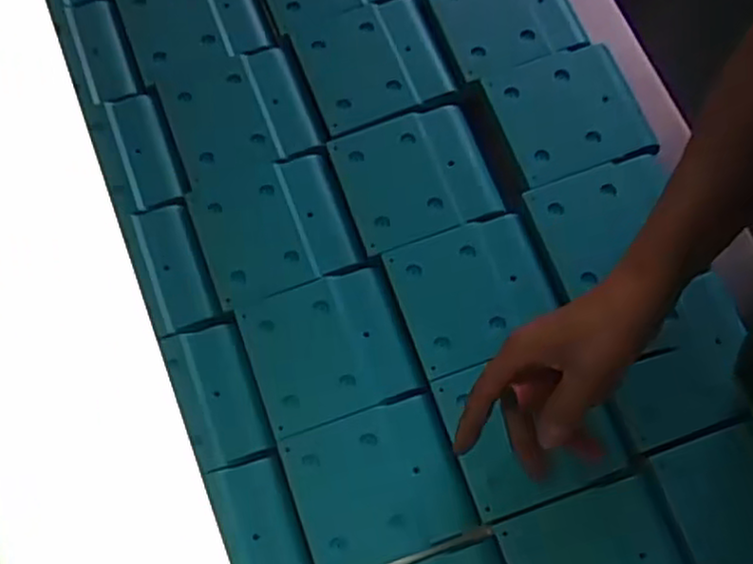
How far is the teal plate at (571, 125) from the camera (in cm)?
56.9
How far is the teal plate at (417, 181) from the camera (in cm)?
55.7
